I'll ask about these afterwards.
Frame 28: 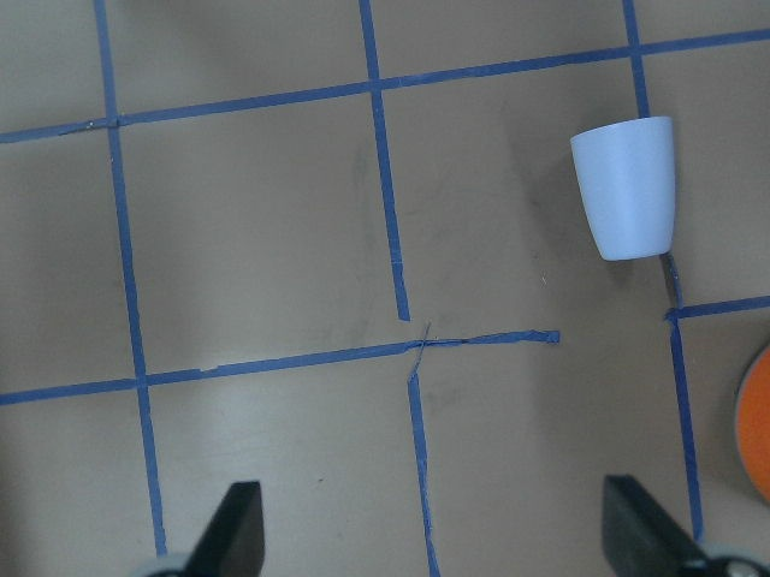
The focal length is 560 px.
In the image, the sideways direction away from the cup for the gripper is left.
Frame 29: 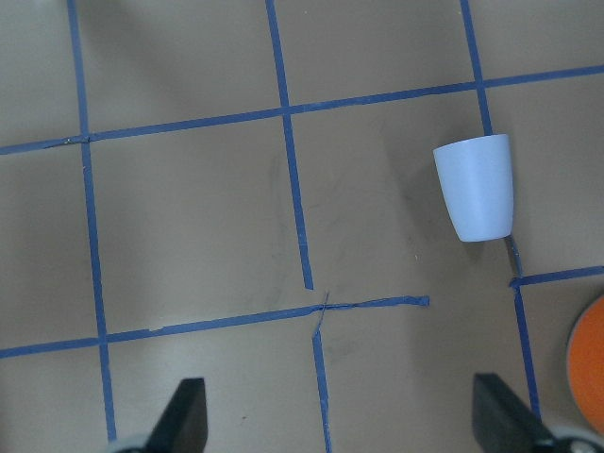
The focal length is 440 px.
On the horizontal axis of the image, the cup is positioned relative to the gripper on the right.
